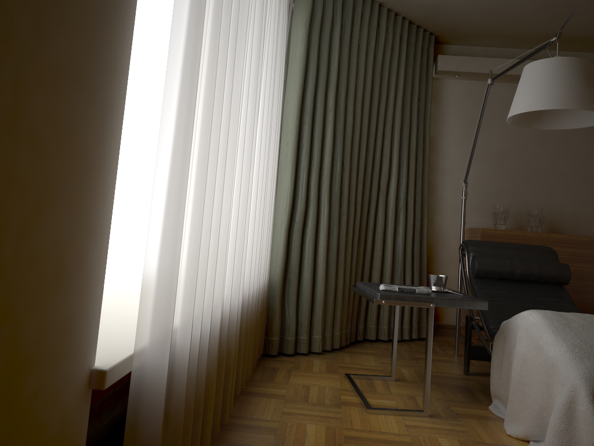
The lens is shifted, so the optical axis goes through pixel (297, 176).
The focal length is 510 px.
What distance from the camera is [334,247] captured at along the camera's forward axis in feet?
11.0

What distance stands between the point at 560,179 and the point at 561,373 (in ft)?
9.29

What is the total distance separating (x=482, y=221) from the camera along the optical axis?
429 cm

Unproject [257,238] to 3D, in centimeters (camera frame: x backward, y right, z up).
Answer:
(-240, -19, -29)

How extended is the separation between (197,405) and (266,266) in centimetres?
149

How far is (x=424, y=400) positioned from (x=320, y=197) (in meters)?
1.43

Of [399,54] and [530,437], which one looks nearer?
[530,437]

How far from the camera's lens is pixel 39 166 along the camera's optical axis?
0.76 metres

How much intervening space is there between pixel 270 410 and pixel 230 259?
78 cm

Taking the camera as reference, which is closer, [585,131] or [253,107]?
[253,107]

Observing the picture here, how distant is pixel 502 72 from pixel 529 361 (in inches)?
70.2

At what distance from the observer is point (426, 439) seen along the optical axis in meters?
2.01

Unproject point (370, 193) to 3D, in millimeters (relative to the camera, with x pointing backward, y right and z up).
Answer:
(-3777, 545, -124)

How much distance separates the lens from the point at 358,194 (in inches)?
142

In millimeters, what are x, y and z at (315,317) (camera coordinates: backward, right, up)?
(-3240, 119, -892)

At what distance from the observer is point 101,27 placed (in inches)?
36.5

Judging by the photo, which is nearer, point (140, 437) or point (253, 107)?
point (140, 437)

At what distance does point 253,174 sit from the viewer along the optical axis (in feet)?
7.62

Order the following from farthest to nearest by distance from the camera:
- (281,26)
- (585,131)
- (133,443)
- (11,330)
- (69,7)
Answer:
1. (585,131)
2. (281,26)
3. (133,443)
4. (69,7)
5. (11,330)

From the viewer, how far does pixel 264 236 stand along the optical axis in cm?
273

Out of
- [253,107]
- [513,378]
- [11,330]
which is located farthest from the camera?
[513,378]

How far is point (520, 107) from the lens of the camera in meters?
2.46

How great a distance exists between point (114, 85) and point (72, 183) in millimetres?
233
